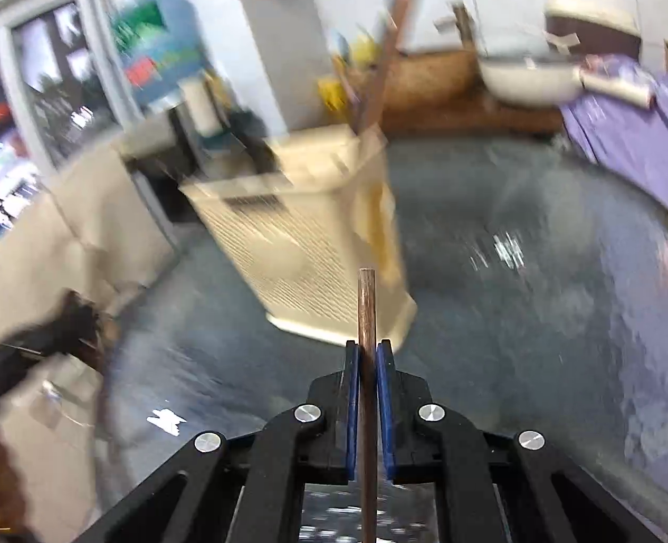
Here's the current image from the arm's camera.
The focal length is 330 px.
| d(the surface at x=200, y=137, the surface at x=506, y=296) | 90.6 cm |
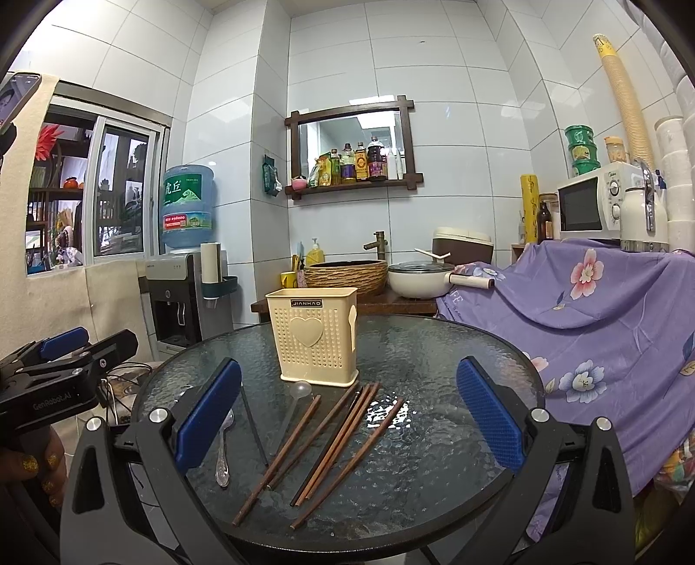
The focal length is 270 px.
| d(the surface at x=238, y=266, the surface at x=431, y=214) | 102.9 cm |
